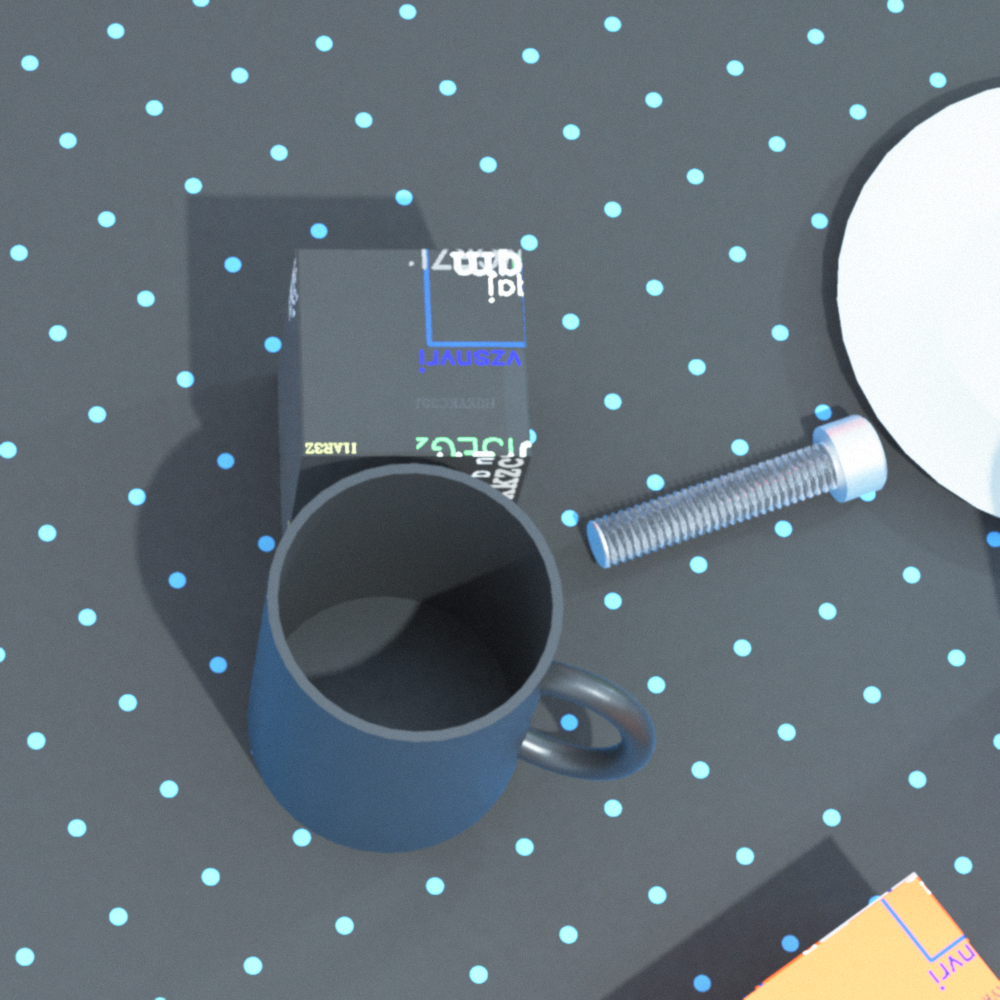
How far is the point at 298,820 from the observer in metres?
1.302

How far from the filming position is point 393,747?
1.213 metres

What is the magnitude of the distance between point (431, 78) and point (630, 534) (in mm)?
175

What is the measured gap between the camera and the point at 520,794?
4.312 ft

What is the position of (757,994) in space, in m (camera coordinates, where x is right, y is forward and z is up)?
(0.073, 1.221, -0.140)

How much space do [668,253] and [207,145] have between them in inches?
5.98

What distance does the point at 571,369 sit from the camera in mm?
1370

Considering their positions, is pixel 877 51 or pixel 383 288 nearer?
pixel 383 288

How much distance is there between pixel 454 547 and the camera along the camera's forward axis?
1.282 m

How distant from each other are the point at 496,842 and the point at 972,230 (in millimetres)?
262

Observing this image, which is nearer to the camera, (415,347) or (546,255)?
(415,347)

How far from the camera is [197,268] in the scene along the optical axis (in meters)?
1.369

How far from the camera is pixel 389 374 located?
1262 mm

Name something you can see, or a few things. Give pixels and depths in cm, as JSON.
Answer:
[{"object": "bolt", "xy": [748, 492], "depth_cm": 134.0}, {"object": "mug", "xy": [417, 650], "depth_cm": 132.4}]

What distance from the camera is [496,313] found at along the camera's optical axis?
1273 mm

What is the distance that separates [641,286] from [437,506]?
6.16 inches

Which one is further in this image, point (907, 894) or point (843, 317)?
point (843, 317)

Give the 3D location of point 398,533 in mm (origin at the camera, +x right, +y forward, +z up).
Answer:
(-30, 1281, -10)
